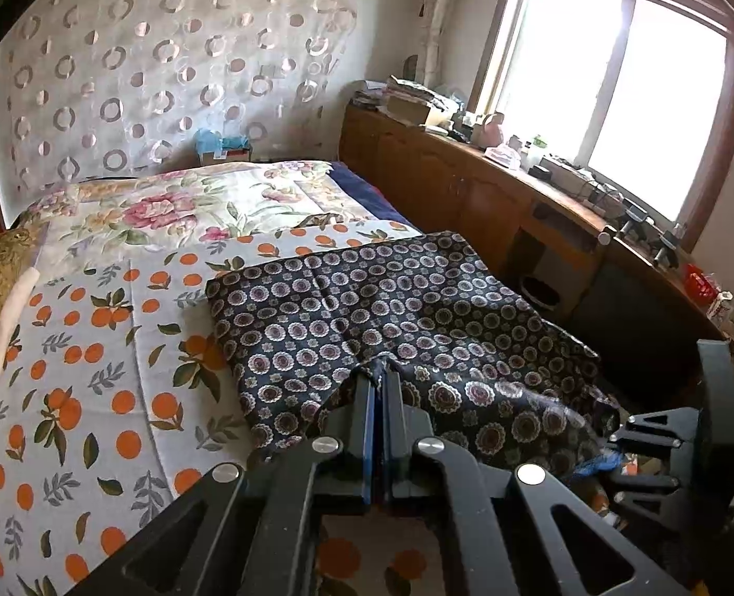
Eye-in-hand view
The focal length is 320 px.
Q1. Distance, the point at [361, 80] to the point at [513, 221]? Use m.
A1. 1.516 metres

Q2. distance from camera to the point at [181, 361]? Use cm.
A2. 22.1 centimetres

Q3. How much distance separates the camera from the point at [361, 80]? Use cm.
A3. 192.1 centimetres

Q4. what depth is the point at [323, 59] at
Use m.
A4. 1.668 metres

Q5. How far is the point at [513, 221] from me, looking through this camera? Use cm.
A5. 132.4 centimetres

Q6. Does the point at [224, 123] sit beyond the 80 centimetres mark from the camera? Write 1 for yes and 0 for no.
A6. 1

